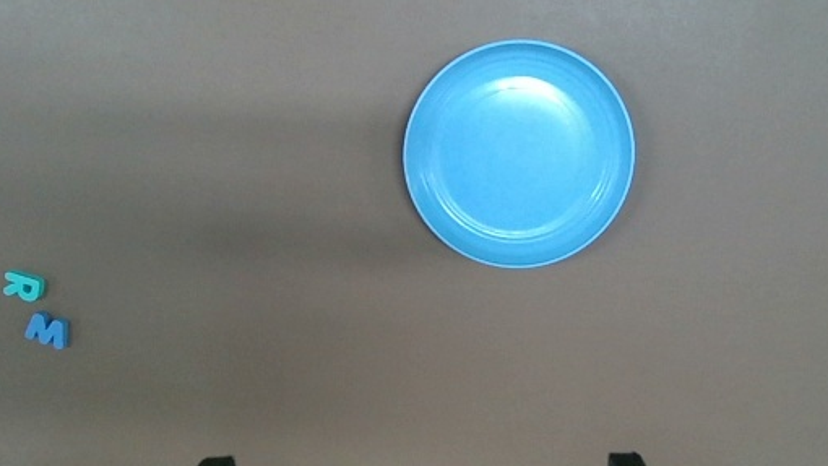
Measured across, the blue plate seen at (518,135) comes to 198 millimetres.
